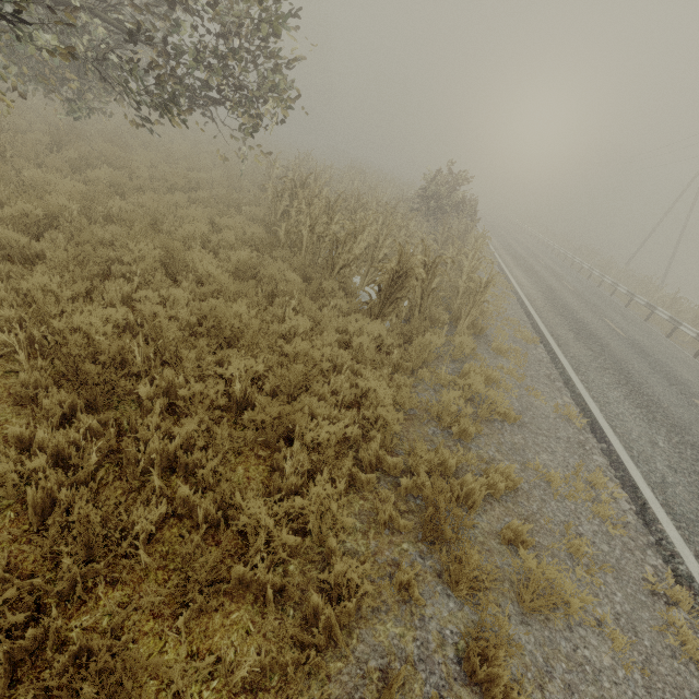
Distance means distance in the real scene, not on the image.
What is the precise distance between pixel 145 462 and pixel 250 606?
1.55m

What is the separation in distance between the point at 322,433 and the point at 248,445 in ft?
2.94

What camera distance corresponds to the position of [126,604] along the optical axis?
249 cm

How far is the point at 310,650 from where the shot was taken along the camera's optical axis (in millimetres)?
2541

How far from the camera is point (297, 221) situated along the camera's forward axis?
9.35m

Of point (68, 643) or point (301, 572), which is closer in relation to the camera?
point (68, 643)

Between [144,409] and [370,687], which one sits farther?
[144,409]

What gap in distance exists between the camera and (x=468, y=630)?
264cm

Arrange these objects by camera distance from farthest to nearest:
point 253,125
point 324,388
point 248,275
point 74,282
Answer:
point 253,125 → point 248,275 → point 74,282 → point 324,388

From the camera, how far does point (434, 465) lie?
4137 mm

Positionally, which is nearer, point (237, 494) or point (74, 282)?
point (237, 494)

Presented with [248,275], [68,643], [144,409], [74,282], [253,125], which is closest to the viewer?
[68,643]

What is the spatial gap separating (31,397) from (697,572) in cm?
756

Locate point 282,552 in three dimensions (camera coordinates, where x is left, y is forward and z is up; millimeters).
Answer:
(589, 3064, -1776)

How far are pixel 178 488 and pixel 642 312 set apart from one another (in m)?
25.4

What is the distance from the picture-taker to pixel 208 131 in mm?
25344

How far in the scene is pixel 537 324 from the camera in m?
10.8

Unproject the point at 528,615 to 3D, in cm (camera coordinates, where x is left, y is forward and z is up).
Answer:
(-161, 315, -240)

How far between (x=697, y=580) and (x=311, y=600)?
177 inches

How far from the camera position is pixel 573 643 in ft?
10.1

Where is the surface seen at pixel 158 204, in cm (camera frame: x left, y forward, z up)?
(451, 827, 343)
